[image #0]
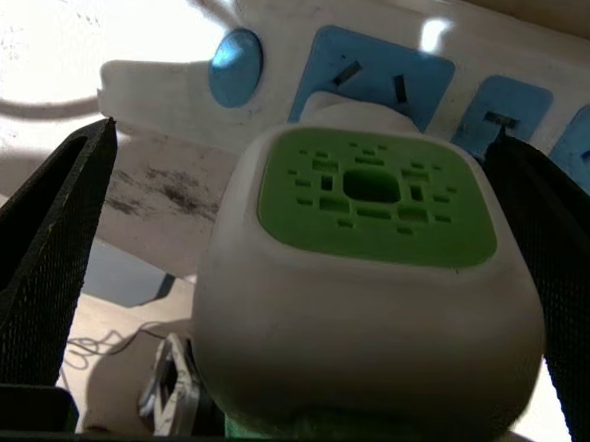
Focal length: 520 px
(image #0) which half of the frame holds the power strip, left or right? right
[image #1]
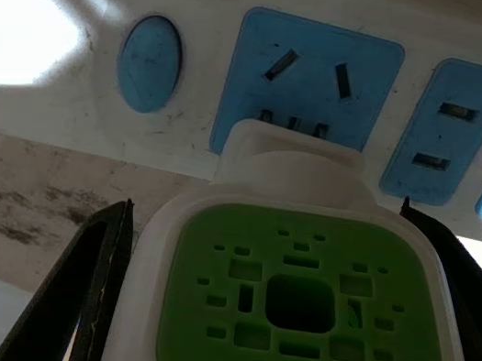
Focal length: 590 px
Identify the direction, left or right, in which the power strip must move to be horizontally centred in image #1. right
